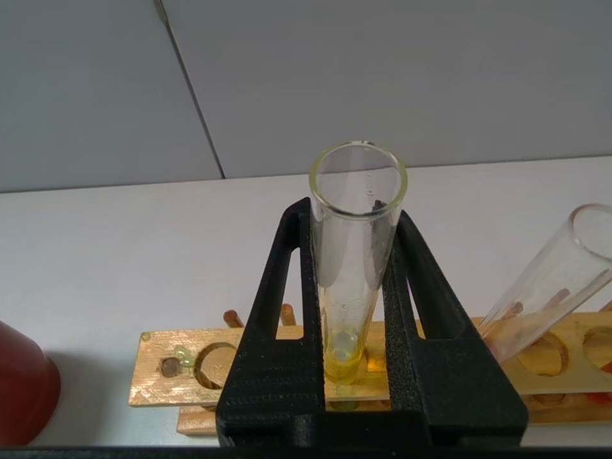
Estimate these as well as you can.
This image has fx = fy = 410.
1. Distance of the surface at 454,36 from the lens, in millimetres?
Approximately 279 mm.
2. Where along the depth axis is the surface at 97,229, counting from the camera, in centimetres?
Approximately 37.5 cm.
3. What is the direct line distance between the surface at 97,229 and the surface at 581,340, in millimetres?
Approximately 373 mm.
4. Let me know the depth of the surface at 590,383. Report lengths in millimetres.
Approximately 182 mm.
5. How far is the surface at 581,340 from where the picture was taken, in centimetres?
Approximately 19.2 cm.
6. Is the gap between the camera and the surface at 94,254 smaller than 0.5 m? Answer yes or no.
Yes.
